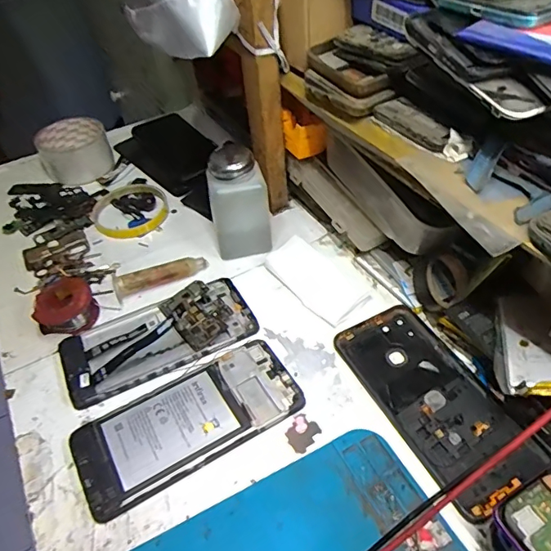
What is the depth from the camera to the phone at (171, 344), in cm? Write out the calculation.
Edge pixels: (65, 384), (247, 303)
Physical size across the line of sight ~ 16.5 cm
Apparent size = sqrt((247 - 65)**2 + (384 - 303)**2) = 199 px
Focal length ~ 480 px
Depth = focal length * physical size / apparent size = 480 * 16.5 / 199 = 39.8 cm
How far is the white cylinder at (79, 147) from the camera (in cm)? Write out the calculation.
Edge pixels: (41, 164), (108, 140)
Physical size across the line of sight ~ 9.0 cm
Apparent size = sqrt((108 - 41)**2 + (164 - 140)**2) = 71 px
Depth = focal length * physical size / apparent size = 480 * 9.0 / 71 = 60.8 cm
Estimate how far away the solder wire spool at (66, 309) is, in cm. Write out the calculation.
Edge pixels: (33, 306), (99, 306)
Physical size across the line of sight ~ 5.9 cm
Apparent size = 99 - 33 = 66 px
Depth = focal length * physical size / apparent size = 480 * 5.9 / 66 = 42.9 cm
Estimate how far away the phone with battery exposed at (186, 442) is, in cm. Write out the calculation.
Edge pixels: (80, 484), (283, 366)
Physical size across the line of sight ~ 17.2 cm
Apparent size = sqrt((283 - 80)**2 + (484 - 366)**2) = 235 px
Depth = focal length * physical size / apparent size = 480 * 17.2 / 235 = 35.1 cm
